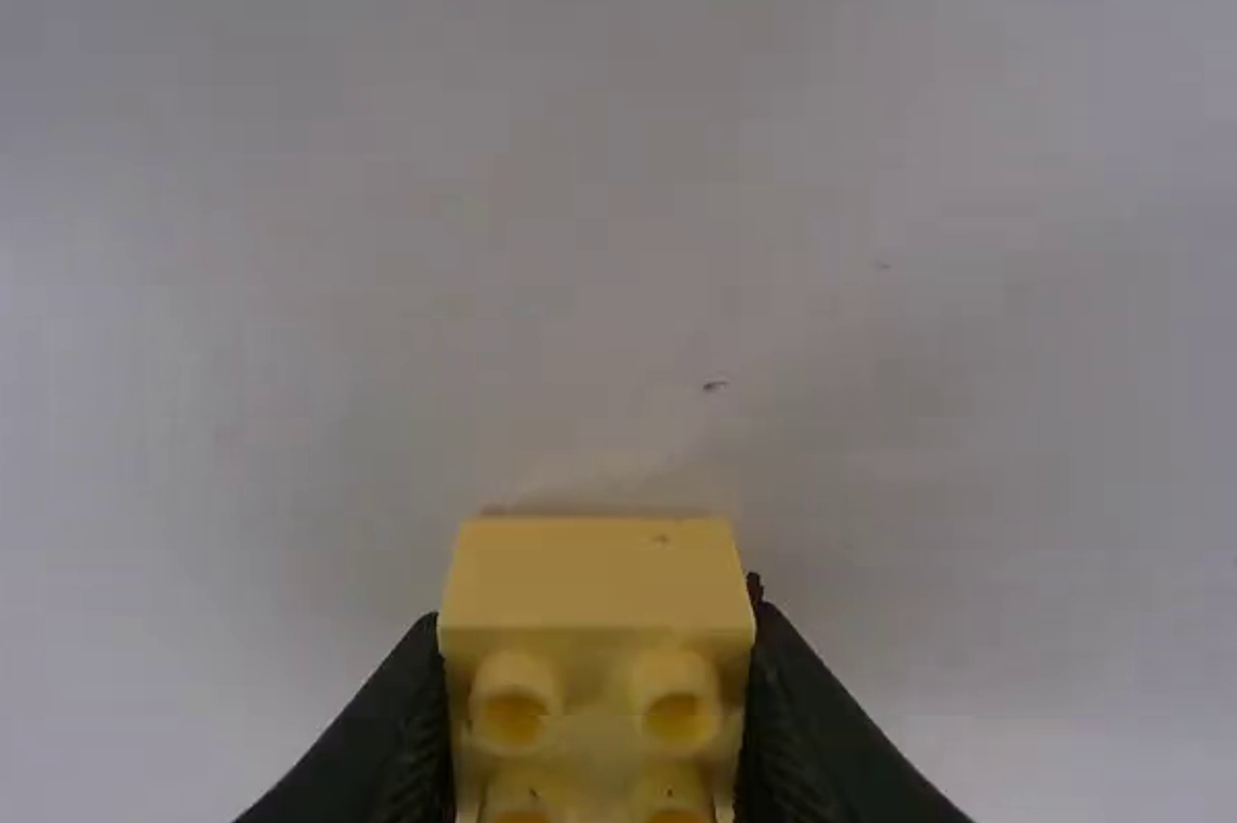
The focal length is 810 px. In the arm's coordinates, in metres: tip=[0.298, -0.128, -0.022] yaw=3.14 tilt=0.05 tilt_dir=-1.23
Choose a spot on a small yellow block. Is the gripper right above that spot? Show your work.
Small yellow block: at (596, 571)
Where the gripper would land: (596, 652)
Error right in the picture ≈ 0.001 m
Error up in the picture ≈ 0.013 m
Picture right, in the arm's axes = (cos(yaw), sin(yaw)) = (cos(3.14), sin(3.14)) = (-1.000, 0.002)
Picture up, in the arm's axes = (-sin(yaw), cos(yaw)) = (-0.002, -1.000)
Move = error right * picture right + error up * picture up = 0.001 * (-1.000, 0.002) + 0.013 * (-0.002, -1.000) = (-0.001, -0.013) m
New position = tip + move = (0.298, -0.128) + (-0.001, -0.013) = (0.297, -0.141) m
Distance to move = sqrt((-0.001)^2 + (-0.013)^2) = 0.013 m
Lined up (within 0.02 m)? 0.013 < 0.02, so yes
